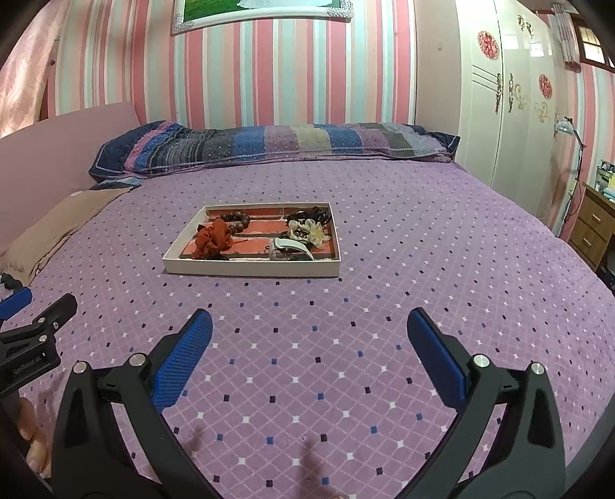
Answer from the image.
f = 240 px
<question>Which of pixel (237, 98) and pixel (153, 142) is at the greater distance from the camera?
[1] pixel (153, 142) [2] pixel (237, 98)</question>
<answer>2</answer>
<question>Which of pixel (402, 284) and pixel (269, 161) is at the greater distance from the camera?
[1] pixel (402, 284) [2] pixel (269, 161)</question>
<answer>2</answer>
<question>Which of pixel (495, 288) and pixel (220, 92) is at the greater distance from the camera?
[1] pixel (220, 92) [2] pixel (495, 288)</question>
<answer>1</answer>
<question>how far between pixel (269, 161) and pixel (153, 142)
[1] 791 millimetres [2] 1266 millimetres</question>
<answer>1</answer>
